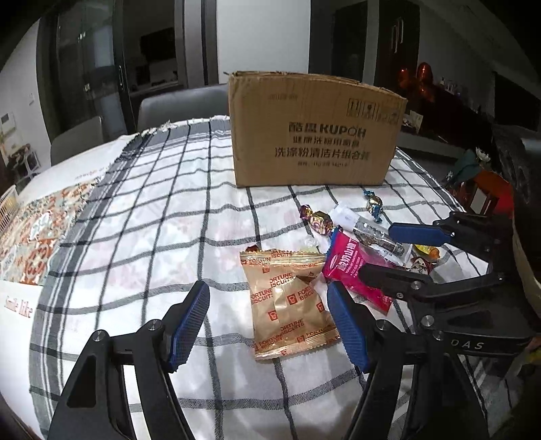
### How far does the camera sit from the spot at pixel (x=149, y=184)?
Estimated at 11.7 in.

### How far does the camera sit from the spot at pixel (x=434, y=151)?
Estimated at 78.5 in.

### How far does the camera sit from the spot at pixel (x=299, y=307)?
Estimated at 5.3 in.

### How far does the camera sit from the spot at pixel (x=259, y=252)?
Estimated at 6.5 in.

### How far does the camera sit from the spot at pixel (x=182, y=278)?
Estimated at 7.1 in.

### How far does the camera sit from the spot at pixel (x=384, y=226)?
Estimated at 9.2 in.

